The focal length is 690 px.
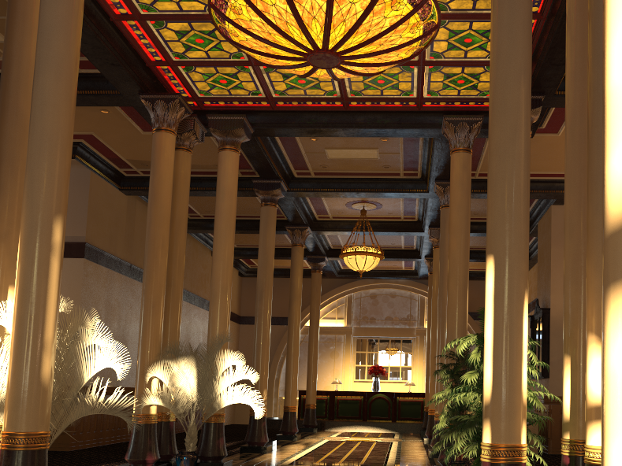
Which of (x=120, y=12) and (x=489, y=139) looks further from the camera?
(x=120, y=12)

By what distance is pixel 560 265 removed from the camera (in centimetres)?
1582

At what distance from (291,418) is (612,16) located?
16.9m

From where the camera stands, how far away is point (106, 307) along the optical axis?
52.3ft

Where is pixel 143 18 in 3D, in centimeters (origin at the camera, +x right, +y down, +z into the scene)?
(-221, -277, 974)

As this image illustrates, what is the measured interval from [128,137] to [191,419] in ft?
20.1

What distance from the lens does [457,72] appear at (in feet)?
35.0

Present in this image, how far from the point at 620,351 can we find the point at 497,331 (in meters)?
3.38

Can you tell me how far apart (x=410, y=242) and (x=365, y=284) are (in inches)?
221

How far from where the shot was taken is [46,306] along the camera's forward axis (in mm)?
5920

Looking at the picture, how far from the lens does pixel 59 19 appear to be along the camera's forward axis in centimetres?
645

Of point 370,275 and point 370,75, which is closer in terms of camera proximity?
point 370,75

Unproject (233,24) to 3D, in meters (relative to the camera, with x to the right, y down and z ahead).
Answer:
(-0.97, -2.57, 9.14)

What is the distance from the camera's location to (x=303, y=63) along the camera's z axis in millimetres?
9496

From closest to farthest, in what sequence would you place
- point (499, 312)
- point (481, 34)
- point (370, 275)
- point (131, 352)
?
point (499, 312)
point (481, 34)
point (131, 352)
point (370, 275)

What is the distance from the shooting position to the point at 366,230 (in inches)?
773

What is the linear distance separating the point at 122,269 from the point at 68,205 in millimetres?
2205

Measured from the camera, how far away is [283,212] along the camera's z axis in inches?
708

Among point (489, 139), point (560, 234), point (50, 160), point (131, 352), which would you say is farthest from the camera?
point (131, 352)

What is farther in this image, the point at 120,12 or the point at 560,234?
the point at 560,234

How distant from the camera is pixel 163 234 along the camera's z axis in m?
11.0

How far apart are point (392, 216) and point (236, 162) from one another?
25.5 ft

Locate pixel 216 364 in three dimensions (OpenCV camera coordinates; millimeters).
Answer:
(-1514, 2149, 11219)
